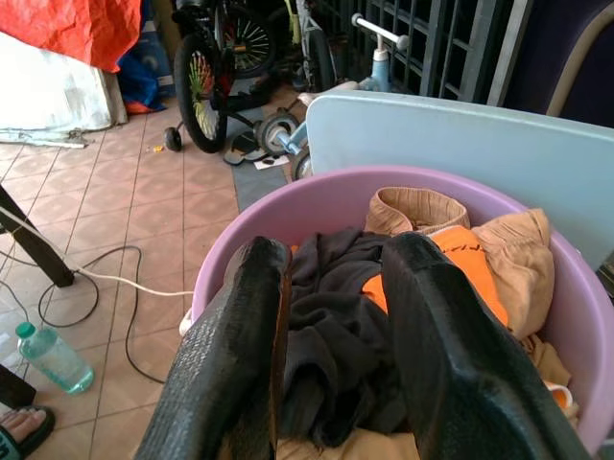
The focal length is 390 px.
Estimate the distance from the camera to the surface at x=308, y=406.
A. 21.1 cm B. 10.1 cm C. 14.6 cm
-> A.
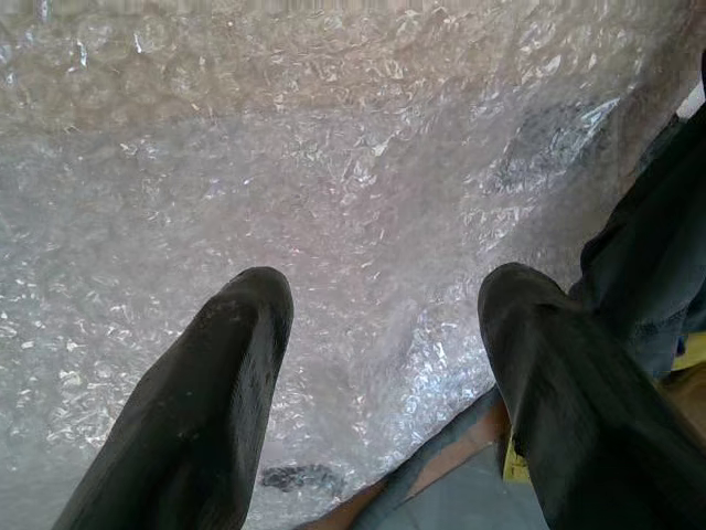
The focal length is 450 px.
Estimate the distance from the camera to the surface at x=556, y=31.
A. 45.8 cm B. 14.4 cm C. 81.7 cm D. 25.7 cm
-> B.
